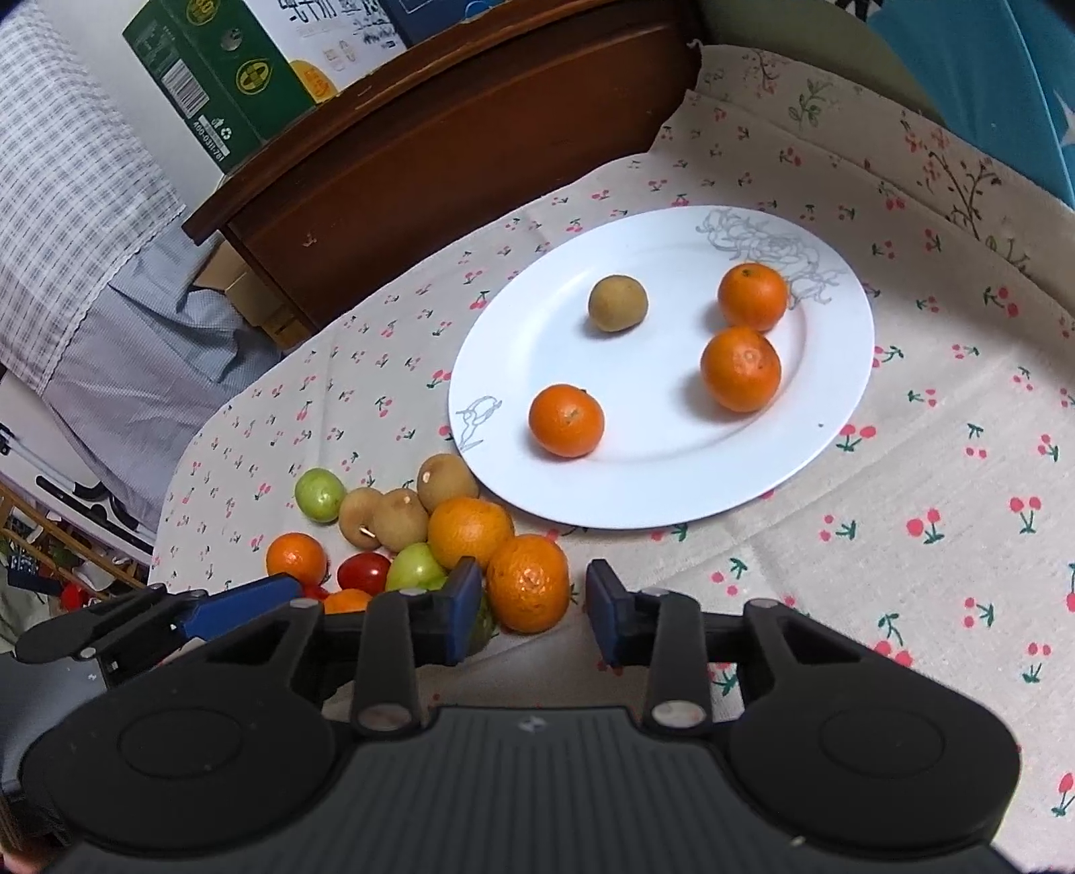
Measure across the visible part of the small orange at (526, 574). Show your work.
Real size ≈ 3.4 cm
Endpoints: (523, 535), (532, 632)
Apparent size = √((532 - 523)² + (632 - 535)²) = 97 px
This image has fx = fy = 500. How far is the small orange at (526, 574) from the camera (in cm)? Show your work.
Depth = focal length · real size / apparent size = 500 · 3.4 / 97 = 17.5 cm
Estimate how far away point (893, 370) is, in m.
0.17
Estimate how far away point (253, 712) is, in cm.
5.1
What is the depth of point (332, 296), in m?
0.45
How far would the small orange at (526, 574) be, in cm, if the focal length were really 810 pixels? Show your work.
Depth = focal length · real size / apparent size = 810 · 3.4 / 97 = 28.4 cm
